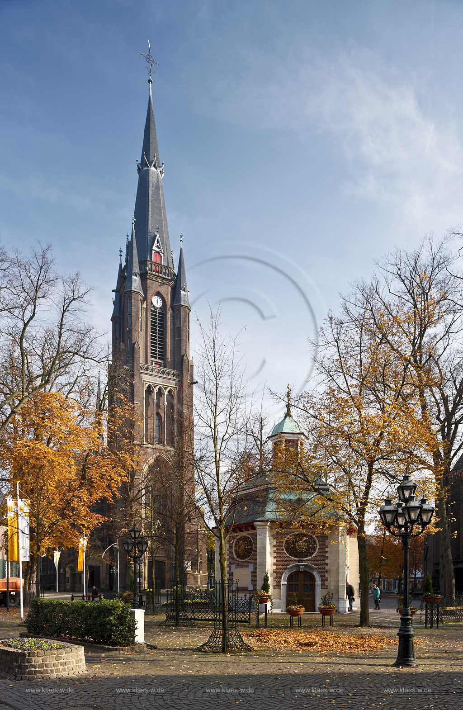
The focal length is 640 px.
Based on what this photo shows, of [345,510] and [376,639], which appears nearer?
[376,639]

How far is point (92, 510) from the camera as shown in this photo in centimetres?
7231

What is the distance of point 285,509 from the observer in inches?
1038

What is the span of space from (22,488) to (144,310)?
167ft

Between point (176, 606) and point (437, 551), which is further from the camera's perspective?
point (437, 551)

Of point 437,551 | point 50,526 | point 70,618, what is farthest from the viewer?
point 437,551

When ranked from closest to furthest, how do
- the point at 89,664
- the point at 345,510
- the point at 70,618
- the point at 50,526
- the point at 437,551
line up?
the point at 89,664, the point at 70,618, the point at 345,510, the point at 50,526, the point at 437,551

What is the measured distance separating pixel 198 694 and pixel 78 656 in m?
3.61

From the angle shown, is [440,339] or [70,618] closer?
[70,618]

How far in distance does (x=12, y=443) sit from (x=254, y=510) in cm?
1430

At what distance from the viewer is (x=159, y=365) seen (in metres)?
78.4

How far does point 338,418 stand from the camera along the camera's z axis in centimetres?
2553

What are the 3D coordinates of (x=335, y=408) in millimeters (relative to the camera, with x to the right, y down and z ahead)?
(4246, 2164, 25922)

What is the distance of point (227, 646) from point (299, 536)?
665 inches

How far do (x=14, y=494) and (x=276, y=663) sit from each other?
17.9 m

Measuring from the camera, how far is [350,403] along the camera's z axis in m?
25.9

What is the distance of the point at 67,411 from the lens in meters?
30.2

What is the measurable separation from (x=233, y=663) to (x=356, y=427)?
1191cm

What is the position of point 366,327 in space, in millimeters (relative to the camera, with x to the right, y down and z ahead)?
(6042, -1220, 28391)

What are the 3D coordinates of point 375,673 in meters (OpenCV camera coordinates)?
(3.25, 7.19, 14.36)

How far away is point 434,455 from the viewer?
27.4m

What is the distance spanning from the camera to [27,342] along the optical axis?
33.5 meters

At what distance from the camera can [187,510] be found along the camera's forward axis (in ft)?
135
